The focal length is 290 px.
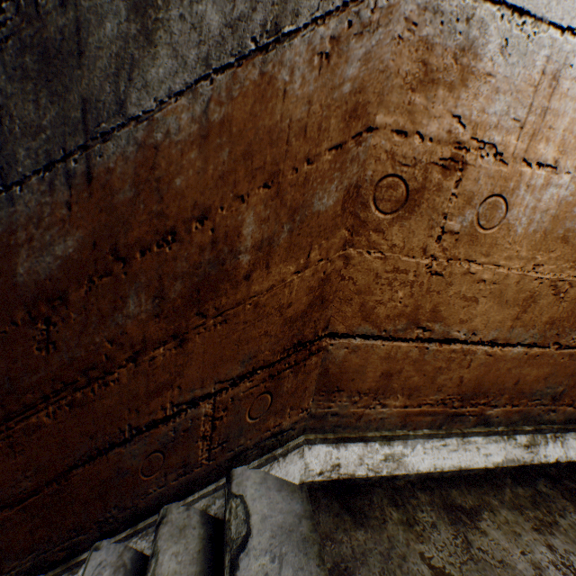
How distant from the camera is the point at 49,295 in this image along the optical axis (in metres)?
0.78

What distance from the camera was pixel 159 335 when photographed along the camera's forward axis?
883 mm

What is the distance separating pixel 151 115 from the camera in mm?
684

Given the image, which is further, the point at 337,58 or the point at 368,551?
the point at 368,551

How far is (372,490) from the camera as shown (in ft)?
3.76

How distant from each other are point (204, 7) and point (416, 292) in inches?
38.0

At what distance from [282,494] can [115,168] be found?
1179mm

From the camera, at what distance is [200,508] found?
1132mm

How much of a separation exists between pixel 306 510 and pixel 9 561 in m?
1.15

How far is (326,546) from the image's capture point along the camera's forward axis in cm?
94

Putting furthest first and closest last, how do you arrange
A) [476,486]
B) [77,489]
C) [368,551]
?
1. [476,486]
2. [77,489]
3. [368,551]

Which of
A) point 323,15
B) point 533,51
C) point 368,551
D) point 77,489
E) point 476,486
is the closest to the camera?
point 323,15

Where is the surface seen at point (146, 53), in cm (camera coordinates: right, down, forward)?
(-32, -52, 64)

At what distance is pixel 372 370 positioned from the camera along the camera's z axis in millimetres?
1094

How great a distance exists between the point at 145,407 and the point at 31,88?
90 centimetres

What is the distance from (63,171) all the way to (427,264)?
1.07 m

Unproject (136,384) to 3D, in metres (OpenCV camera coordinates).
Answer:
(-0.49, 0.31, 0.93)

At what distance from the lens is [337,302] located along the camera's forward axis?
3.15 feet

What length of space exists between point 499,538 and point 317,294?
113 cm

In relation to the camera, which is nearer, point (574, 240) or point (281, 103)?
point (281, 103)

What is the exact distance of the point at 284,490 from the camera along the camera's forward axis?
1074mm

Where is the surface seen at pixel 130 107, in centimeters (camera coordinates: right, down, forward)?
(-37, -42, 67)

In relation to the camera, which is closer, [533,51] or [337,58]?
[337,58]
